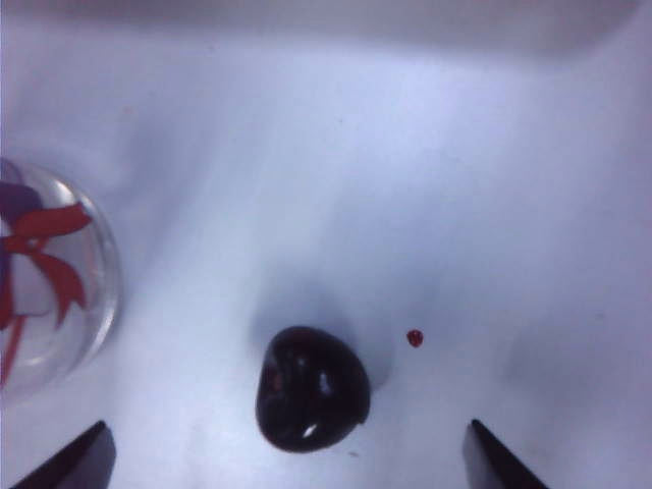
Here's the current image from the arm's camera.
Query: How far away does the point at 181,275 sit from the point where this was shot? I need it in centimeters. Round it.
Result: ~14 cm
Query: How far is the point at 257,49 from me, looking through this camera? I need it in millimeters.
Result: ~135 mm
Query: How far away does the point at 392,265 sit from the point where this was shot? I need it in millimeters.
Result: ~128 mm
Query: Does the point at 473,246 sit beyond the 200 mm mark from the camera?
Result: no
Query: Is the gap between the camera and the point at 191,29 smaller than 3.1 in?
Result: no
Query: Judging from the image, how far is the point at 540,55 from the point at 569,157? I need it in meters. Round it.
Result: ~0.03 m
